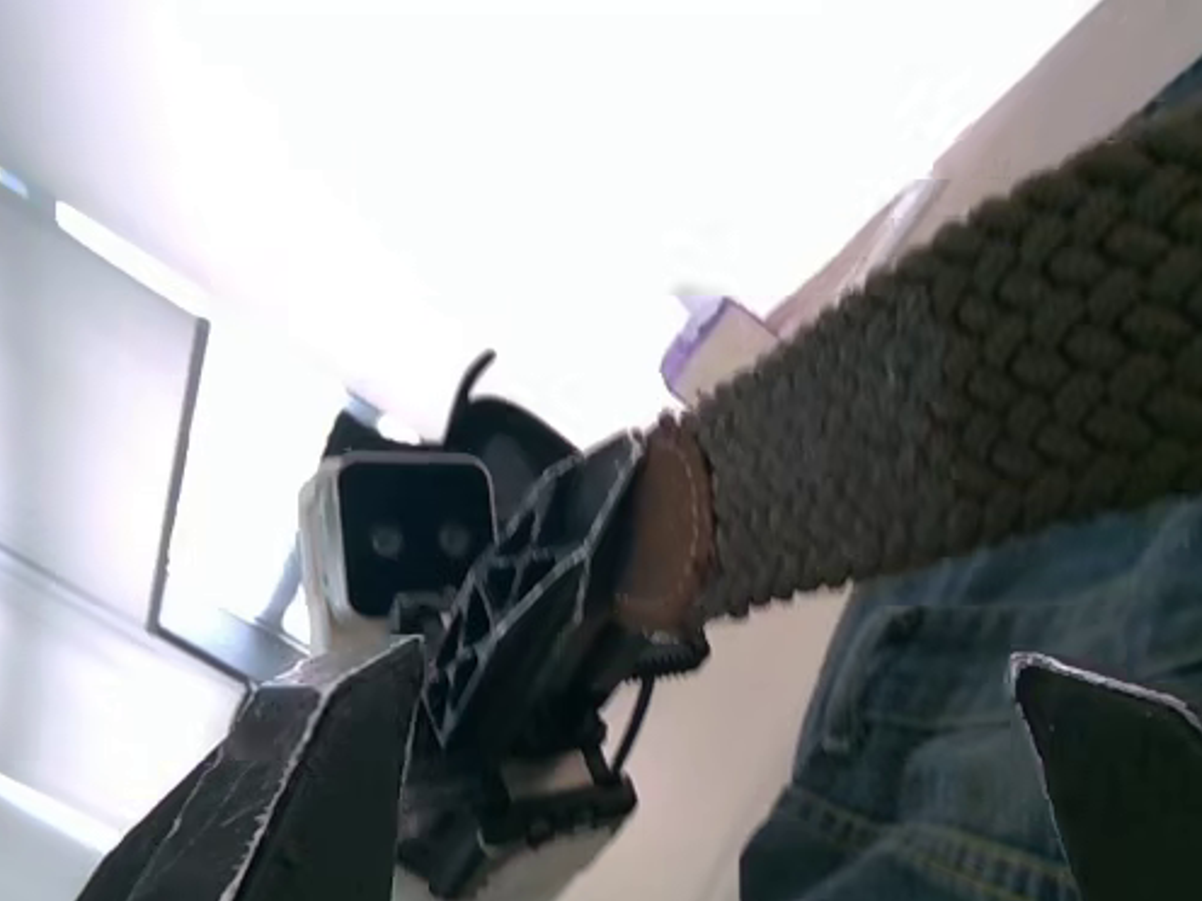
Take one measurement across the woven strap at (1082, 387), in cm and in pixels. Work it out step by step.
Physical size ≈ 2.9 cm
Opposite edges: (1027, 182), (1114, 507)
Size in pixels = √((1114 − 1027)² + (507 − 182)²) = 336 px
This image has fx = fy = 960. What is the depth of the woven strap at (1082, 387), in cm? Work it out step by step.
Distance from the camera = focal length × physical size / size in pixels = 960 × 2.9 / 336 = 8.3 cm
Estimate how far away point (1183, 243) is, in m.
0.07
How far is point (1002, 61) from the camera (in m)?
0.79
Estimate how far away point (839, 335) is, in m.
0.10
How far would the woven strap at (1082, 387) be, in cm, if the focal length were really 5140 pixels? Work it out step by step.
Distance from the camera = focal length × physical size / size in pixels = 5140 × 2.9 / 336 = 44.4 cm
